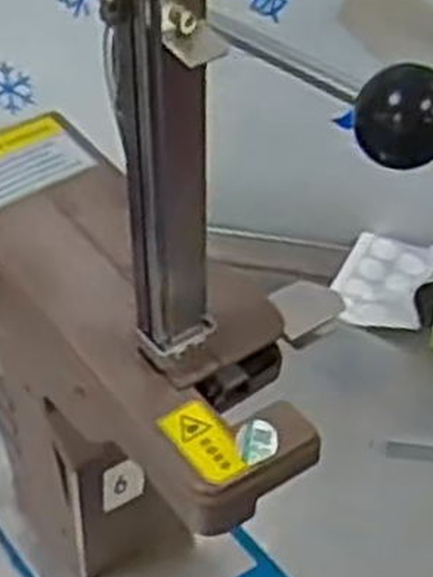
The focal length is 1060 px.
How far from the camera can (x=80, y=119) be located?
1.05 metres

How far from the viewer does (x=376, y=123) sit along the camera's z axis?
16.16 inches

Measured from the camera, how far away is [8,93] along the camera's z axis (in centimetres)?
102.5

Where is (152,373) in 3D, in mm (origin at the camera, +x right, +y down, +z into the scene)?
(-29, 39, 481)

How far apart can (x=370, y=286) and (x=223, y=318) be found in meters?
0.50

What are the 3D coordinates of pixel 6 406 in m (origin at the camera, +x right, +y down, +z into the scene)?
(-0.139, 0.078, 0.691)

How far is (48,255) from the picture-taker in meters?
0.57

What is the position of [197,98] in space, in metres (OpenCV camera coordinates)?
(-0.008, -0.070, 0.402)

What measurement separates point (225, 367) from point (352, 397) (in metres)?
0.45

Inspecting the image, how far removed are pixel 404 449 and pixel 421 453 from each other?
1.4 cm

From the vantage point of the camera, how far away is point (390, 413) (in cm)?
91.2

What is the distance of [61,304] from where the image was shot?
57.1cm

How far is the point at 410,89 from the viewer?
0.41m

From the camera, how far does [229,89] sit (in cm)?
88.5

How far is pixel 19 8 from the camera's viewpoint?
970 mm
